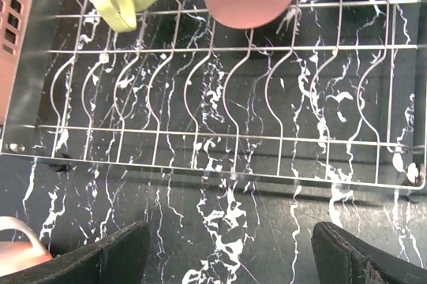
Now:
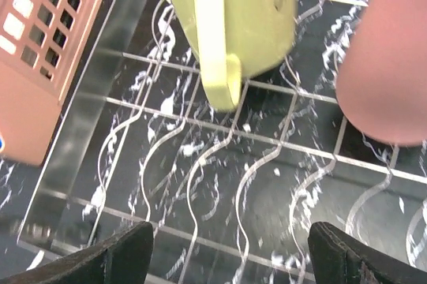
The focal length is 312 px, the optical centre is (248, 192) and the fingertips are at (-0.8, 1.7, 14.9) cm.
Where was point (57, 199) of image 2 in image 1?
[27, 128]
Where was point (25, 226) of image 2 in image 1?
[5, 144]
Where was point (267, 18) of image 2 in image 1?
out of view
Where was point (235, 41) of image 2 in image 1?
out of view
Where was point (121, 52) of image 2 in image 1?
[55, 15]
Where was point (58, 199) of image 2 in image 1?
[28, 128]
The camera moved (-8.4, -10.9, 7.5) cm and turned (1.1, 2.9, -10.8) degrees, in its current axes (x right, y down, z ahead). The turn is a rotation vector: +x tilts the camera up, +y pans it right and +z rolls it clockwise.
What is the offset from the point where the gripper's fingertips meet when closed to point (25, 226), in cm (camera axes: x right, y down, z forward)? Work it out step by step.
Match in image 1: (5, 144)
Lens distortion: small
With the camera's turn undone = (5, 144) rotated by (-1.1, -2.9, 10.8) degrees = (-7, 100)
Shift in y = 100 - 226 = -126 px
Pixels from centre = 100 - 192 = -92 px
Depth = (focal length * move down - pixels from centre * move ahead) / shift = (312 * (-10.9) - (-92) * 7.5) / (-126) = (-3400.8 - (-690)) / (-126) = -2710.8 / (-126) = 21.5 cm
Right of the camera: about -15.6 cm
Down from the camera: about 2.4 cm
Offset = (right, down, depth) - fingertips = (-15.6, 2.4, 21.5) - (-0.8, 1.7, 14.9) = (-14.8, 0.7, 6.6) cm
Would the fingertips close on that exact spot? no
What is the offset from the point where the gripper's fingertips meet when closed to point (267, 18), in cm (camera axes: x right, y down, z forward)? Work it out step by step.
Match in image 1: out of view, so can't triangulate
Estimated depth: about 18.4 cm
Right of the camera: about 1.2 cm
Down from the camera: about -10.4 cm
Offset = (right, down, depth) - fingertips = (1.2, -10.4, 18.4) - (-0.8, 1.7, 14.9) = (2.0, -12.1, 3.5) cm
Would the fingertips close on that exact spot? no
